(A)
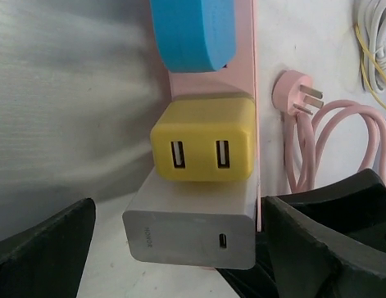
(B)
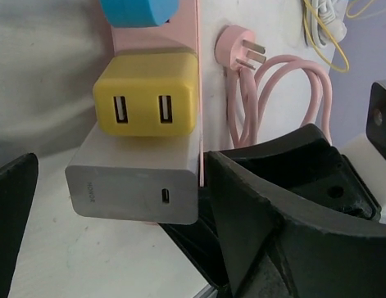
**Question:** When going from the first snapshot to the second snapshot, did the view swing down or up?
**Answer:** down

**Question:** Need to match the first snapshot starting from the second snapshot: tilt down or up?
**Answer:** up

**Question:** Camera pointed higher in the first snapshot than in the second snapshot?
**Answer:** yes

